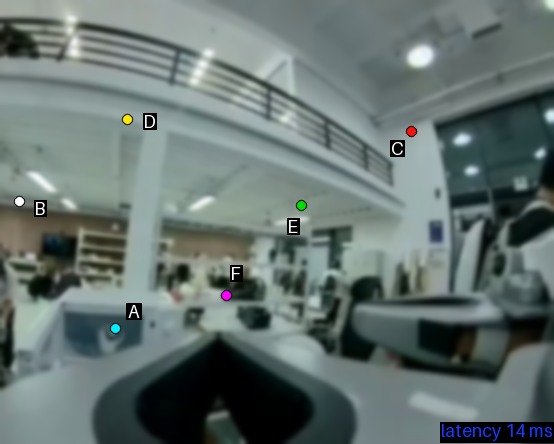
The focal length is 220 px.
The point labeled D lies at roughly 1.45 m from the camera.
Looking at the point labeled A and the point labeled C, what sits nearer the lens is the point labeled A.
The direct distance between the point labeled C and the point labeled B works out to 10.04 m.
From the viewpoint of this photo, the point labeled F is 2.17 m away.
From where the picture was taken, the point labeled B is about 3.05 m away.
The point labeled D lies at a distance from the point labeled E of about 4.13 m.
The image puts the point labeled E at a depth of 5.14 m.
